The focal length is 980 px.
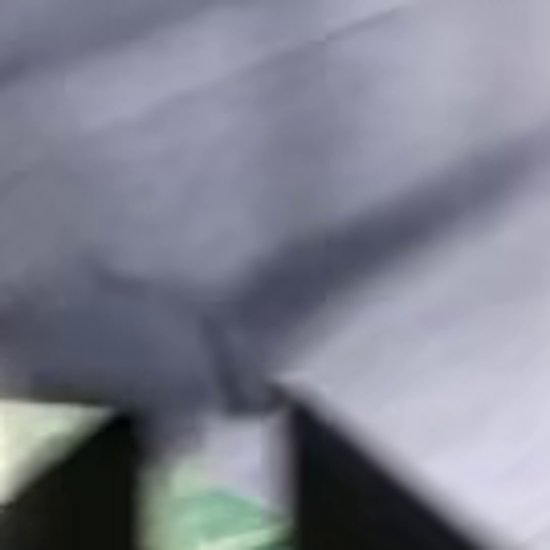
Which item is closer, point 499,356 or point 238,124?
point 238,124

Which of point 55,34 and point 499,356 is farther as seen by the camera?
point 499,356

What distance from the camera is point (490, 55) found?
140 mm

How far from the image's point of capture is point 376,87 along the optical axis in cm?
13.6

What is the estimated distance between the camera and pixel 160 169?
0.133 m

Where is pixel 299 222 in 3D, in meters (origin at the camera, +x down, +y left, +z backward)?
(-0.008, -0.004, -0.147)

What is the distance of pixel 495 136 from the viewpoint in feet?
0.490

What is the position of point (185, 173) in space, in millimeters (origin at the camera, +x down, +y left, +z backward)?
(-14, 12, -134)

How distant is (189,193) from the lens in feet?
0.448

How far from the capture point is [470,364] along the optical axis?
0.182 m

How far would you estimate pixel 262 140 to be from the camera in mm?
135

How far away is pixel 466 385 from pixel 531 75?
0.064 metres

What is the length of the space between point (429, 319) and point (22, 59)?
86 mm

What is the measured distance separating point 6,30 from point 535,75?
76 millimetres

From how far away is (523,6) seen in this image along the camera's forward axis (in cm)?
13.6

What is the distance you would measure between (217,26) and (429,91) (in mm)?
35

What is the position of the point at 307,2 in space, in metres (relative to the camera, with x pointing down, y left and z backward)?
(-0.035, -0.004, -0.124)

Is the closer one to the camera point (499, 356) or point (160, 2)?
point (160, 2)

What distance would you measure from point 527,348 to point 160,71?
0.095 metres

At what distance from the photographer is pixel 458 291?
168 mm

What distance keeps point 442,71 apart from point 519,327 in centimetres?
6.0
